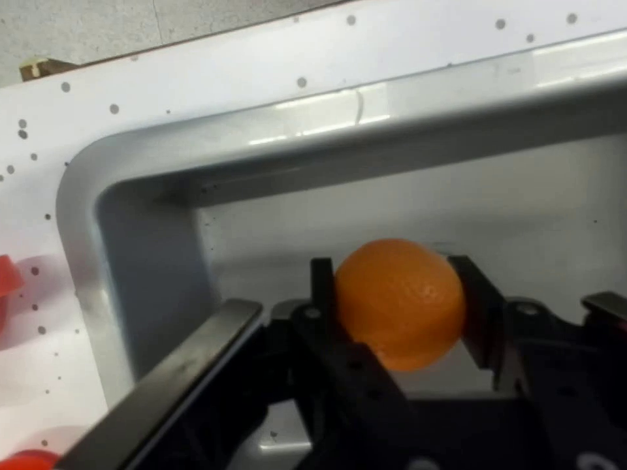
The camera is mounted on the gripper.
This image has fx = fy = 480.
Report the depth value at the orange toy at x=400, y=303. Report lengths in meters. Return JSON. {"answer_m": 0.137}
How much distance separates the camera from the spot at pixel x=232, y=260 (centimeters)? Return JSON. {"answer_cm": 23.3}
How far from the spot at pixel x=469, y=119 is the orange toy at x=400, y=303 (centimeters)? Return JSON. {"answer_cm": 5.9}
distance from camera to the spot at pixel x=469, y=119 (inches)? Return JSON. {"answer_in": 5.6}
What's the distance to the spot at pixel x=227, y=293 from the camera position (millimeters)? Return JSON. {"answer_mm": 237}
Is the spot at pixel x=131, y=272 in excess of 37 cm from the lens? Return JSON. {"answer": false}
